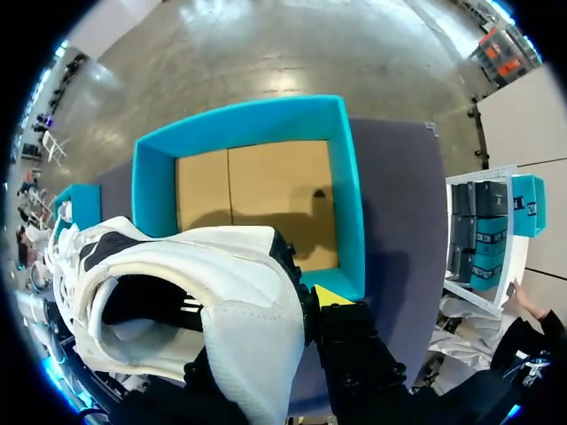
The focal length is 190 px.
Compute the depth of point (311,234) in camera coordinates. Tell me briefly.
The depth is 371 mm.
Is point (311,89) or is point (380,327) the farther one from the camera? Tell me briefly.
Point (311,89) sits farther back.
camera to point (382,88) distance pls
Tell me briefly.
Somewhere near 1133 mm.
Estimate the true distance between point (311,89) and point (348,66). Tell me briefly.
Around 450 mm.
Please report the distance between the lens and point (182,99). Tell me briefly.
About 1140 mm from the camera.
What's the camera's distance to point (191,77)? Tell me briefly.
1133 mm.
